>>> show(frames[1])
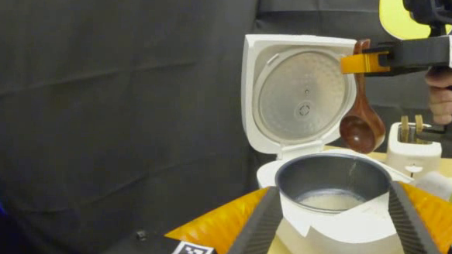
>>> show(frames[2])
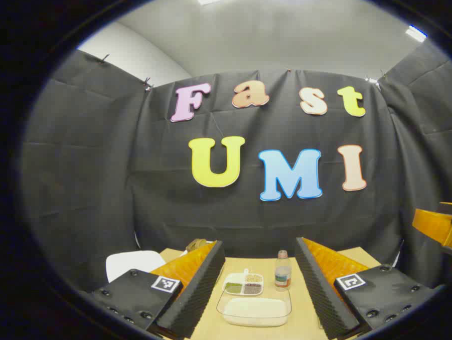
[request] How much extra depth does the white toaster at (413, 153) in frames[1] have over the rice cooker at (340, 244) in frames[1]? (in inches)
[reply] approximately 7.1 inches
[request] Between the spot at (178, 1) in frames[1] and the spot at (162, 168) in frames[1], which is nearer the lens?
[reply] the spot at (178, 1) in frames[1]
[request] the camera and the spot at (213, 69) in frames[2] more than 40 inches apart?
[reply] yes
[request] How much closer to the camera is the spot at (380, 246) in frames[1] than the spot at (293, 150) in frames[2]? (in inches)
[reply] 24.1 inches
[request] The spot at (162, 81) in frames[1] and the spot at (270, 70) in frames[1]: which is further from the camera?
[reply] the spot at (162, 81) in frames[1]
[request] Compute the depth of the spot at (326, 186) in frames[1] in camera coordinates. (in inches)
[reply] approximately 21.0 inches
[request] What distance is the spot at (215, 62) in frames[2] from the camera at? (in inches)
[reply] approximately 76.0 inches
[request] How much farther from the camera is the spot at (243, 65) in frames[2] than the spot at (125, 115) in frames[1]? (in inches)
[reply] 46.2 inches
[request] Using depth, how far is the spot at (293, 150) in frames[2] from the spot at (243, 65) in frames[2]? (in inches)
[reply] approximately 79.1 inches
